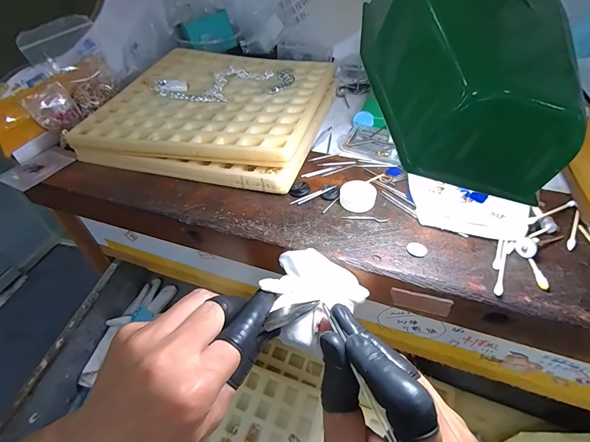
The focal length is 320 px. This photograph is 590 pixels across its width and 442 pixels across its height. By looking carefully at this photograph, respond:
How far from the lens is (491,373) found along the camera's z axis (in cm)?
30.7

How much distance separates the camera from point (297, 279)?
0.811 ft

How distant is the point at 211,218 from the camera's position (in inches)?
11.50

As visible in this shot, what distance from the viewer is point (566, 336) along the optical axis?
21.8cm

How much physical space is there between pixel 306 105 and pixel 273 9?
27.4 centimetres

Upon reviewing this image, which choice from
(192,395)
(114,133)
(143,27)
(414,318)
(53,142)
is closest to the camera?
(192,395)

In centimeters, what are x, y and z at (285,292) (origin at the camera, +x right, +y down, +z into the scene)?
(-0.7, 5.5, 24.2)

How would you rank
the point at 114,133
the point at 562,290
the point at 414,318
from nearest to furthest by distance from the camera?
the point at 562,290 < the point at 414,318 < the point at 114,133

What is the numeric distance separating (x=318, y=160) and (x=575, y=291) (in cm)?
24.4

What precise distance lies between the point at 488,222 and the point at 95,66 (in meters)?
0.49

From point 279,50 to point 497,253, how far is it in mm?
436

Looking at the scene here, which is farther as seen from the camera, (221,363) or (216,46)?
(216,46)

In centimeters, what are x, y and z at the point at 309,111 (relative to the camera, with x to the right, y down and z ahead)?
(1.7, -12.3, 35.6)

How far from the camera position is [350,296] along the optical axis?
0.784 ft

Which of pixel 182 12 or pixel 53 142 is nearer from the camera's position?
pixel 53 142

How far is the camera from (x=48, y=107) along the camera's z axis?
0.37 metres

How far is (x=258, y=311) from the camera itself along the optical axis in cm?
22.3

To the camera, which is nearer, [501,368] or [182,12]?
[501,368]

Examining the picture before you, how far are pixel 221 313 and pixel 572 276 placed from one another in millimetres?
252

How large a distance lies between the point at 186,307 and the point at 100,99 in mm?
343

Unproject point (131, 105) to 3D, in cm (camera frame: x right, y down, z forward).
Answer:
(-20.4, -14.4, 39.4)

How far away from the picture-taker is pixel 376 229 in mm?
272

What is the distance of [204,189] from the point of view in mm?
326
